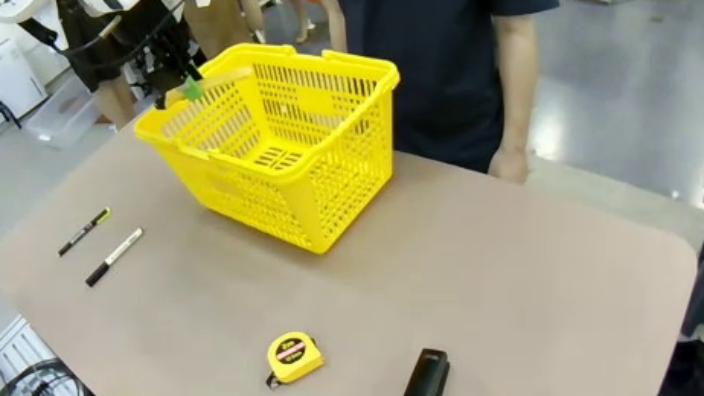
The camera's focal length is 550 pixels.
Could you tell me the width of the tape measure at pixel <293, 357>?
About 6.1 cm

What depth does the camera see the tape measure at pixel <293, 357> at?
About 66.6 cm

